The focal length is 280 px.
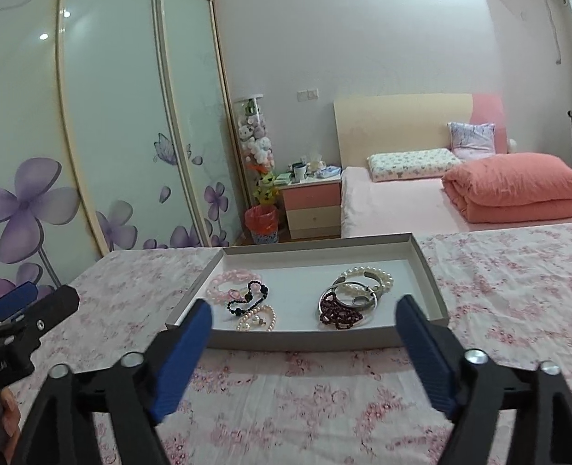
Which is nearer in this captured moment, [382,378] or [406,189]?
[382,378]

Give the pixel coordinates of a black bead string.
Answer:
(251, 296)

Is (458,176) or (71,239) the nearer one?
(71,239)

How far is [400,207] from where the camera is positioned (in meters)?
1.371

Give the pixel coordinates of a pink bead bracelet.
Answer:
[231,284]

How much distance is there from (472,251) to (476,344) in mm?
206

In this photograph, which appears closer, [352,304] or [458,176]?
[352,304]

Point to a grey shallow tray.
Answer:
(305,338)

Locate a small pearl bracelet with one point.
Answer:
[259, 318]

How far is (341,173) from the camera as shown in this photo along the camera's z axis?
2130mm

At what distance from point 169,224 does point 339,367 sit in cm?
145.1

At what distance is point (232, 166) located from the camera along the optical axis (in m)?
2.314

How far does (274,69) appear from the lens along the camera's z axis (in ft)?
6.799

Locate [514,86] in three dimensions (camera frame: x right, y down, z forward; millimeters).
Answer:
(1969, -1270, 1627)

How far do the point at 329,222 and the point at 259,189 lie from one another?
24.61 inches

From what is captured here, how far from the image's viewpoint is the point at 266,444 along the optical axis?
7.54 inches

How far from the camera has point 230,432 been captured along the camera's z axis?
0.674ft

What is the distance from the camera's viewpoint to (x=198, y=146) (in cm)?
180.3

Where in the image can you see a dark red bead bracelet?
(341, 316)

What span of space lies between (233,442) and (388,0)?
264.5cm

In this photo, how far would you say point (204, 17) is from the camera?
1766 mm

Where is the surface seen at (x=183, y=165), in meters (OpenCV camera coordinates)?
(-0.636, -0.407, 1.635)

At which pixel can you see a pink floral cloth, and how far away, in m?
[535, 295], 0.255 m
